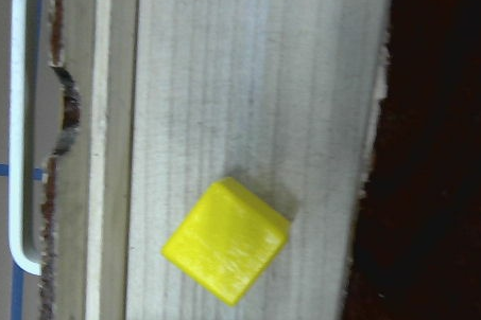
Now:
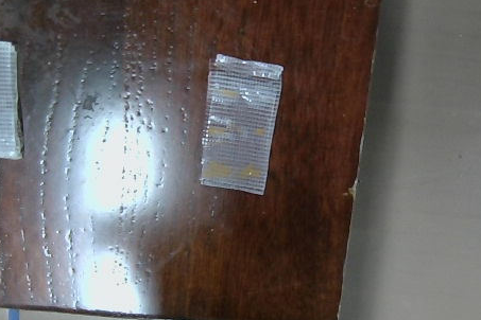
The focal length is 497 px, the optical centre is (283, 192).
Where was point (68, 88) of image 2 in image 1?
out of view
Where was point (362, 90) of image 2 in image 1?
out of view
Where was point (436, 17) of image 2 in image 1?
out of view
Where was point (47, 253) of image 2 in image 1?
out of view
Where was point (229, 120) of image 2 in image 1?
out of view
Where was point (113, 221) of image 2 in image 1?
out of view
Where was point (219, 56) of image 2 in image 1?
out of view
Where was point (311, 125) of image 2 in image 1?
out of view
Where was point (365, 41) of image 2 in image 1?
out of view
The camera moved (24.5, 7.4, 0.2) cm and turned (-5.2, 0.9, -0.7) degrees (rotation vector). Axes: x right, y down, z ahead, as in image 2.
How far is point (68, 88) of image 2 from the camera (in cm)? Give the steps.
Same point in image 1: out of view, so can't triangulate
Depth ~ 22.3 cm
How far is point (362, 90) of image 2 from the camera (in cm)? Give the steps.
Same point in image 1: out of view, so can't triangulate
Depth ~ 22.6 cm
